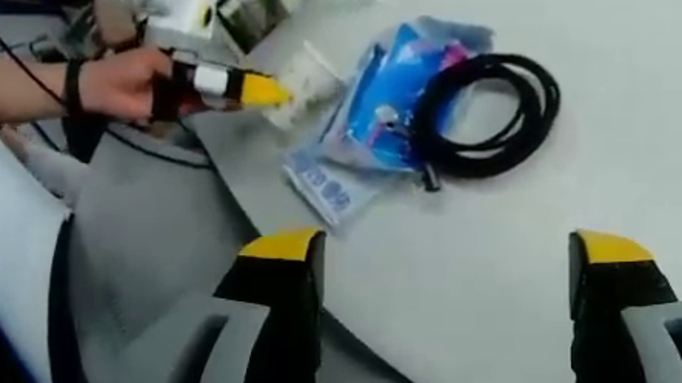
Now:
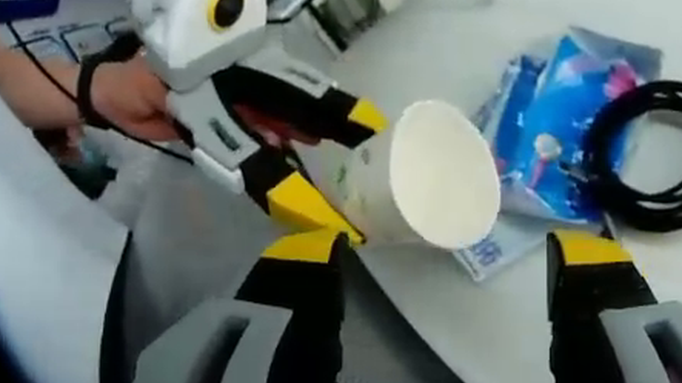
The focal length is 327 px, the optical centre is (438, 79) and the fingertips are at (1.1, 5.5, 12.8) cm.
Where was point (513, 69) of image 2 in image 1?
[369, 56]
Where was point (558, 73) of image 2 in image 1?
[399, 54]
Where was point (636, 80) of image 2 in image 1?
[467, 55]
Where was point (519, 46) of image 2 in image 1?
[374, 36]
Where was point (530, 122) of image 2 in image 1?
[372, 95]
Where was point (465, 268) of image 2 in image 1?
[321, 214]
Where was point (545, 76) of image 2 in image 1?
[388, 58]
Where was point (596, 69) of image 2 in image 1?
[432, 49]
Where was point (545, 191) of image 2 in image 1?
[381, 148]
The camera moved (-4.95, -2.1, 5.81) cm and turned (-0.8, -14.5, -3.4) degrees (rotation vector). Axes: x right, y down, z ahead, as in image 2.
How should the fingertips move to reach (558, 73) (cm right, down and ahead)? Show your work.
Match in image 1: (399, 54)
Lens distortion: too large to triangulate
Estimated depth ≈ 22.9 cm
Right of the camera ≈ 8.8 cm
Down from the camera ≈ -0.5 cm
Offset = (right, down, depth) - fingertips = (8.8, -0.5, 22.9) - (1.1, 5.5, 12.8) = (7.7, -6.0, 10.1) cm
Between the fingers? no
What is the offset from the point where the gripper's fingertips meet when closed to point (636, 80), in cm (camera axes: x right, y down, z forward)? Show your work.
Match in image 1: (467, 55)
Lens distortion: too large to triangulate
Estimated depth ≈ 21.2 cm
Right of the camera ≈ 14.8 cm
Down from the camera ≈ 0.1 cm
Offset = (right, down, depth) - fingertips = (14.8, 0.1, 21.2) - (1.1, 5.5, 12.8) = (13.7, -5.4, 8.4) cm
Between the fingers? no
